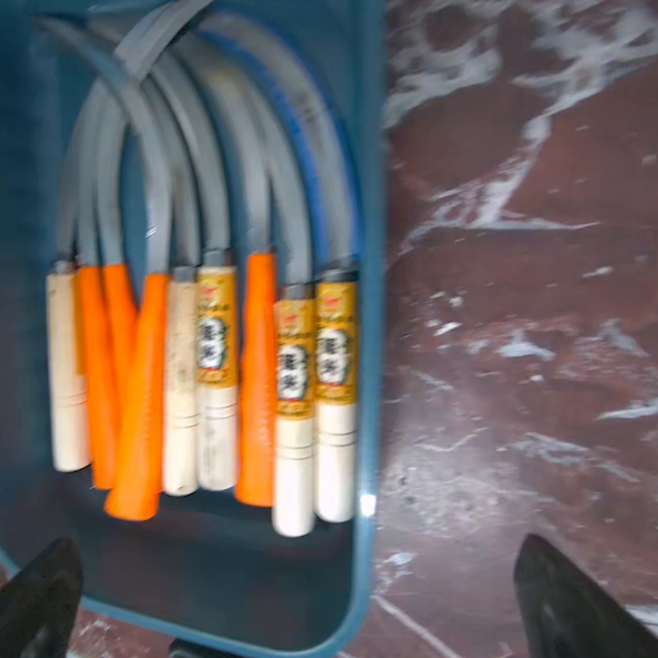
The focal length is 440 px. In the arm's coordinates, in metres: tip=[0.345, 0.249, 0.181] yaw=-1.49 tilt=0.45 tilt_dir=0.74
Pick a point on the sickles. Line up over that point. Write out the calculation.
Sickles: at (210, 331)
Going straight down, the gripper lands at: (363, 413)
Gap right in the image ~ -0.096 m
Gap up in the image ~ 0.022 m
Image right, in the arm's axes = (cos(yaw), sin(yaw)) = (cos(-1.49), sin(-1.49)) = (0.081, -0.997)
Image up, in the arm's axes = (-sin(yaw), cos(yaw)) = (0.997, 0.081)
Move = gap right * image right + gap up * image up = -0.096 * (0.081, -0.997) + 0.022 * (0.997, 0.081) = (0.014, 0.097) m
New position = tip + move = (0.345, 0.249) + (0.014, 0.097) = (0.359, 0.346) m
Length of the move = sqrt(0.014**2 + 0.097**2) = 0.098 m
Already lined up (within 0.02 m)? 0.098 >= 0.02, so no
